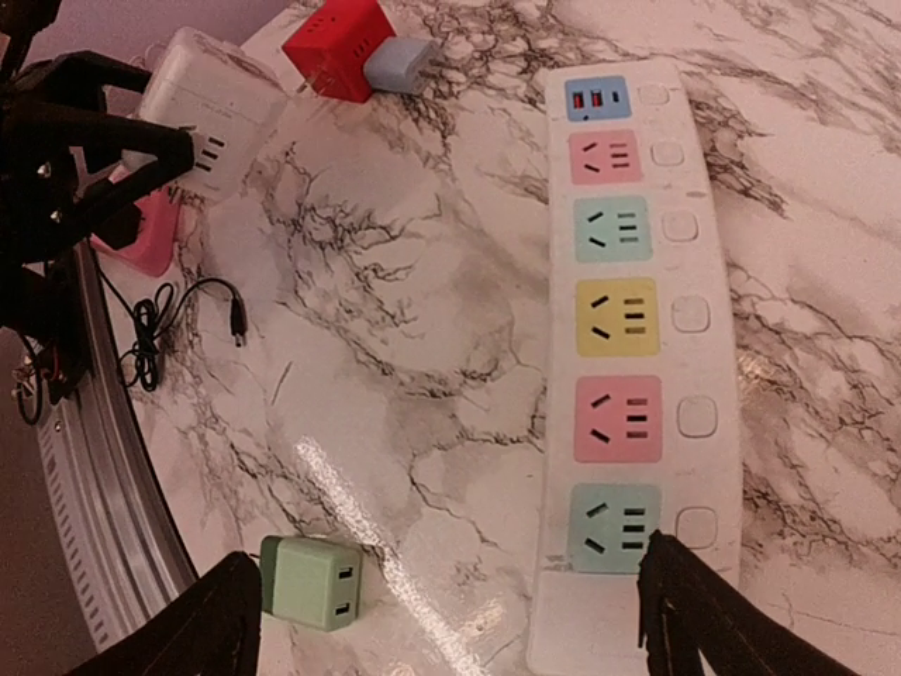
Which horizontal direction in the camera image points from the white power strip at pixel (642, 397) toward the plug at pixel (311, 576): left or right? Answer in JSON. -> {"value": "left"}
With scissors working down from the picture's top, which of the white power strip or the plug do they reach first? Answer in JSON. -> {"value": "the white power strip"}
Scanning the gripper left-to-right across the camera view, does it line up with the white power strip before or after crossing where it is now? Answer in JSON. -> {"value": "after"}
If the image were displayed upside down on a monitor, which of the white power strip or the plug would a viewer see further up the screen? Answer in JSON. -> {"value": "the plug"}
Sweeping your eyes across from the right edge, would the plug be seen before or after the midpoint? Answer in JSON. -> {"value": "after"}
